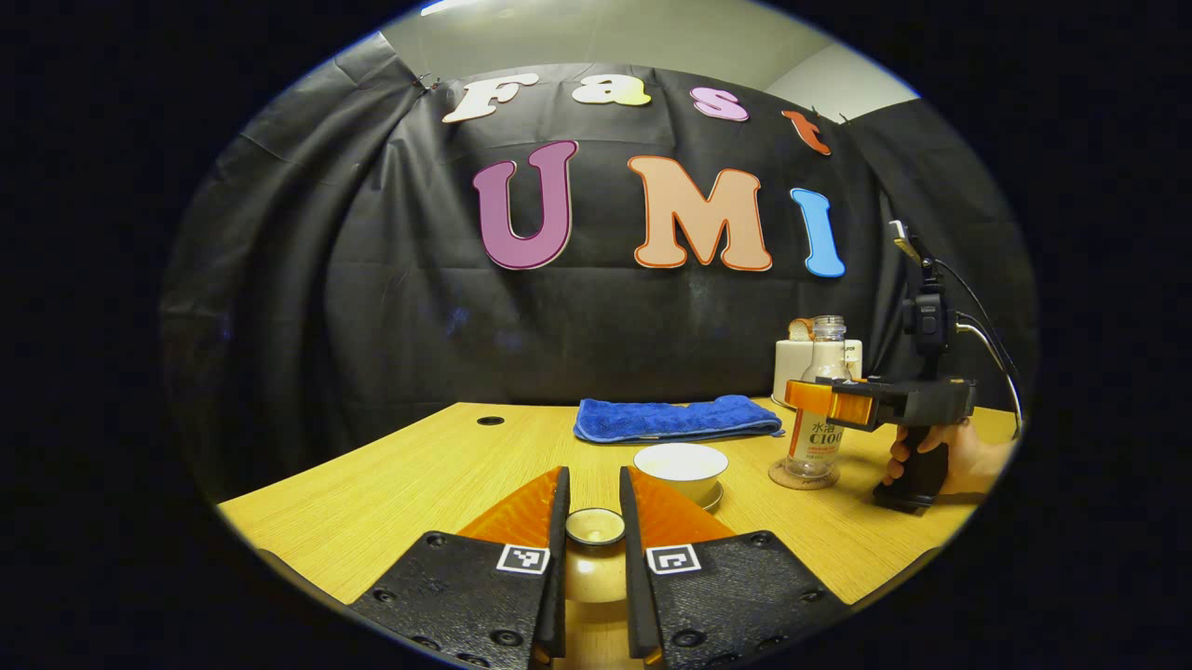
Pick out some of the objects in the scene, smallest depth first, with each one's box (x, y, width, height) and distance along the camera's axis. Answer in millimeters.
1. white bowl: [633, 443, 95, 59], 220 mm
2. blue towel: [574, 395, 209, 49], 444 mm
3. white tissue box: [772, 340, 90, 64], 539 mm
4. orange letter M: [629, 156, 143, 115], 562 mm
5. purple letter U: [473, 141, 105, 129], 586 mm
6. blue letter I: [790, 188, 55, 89], 591 mm

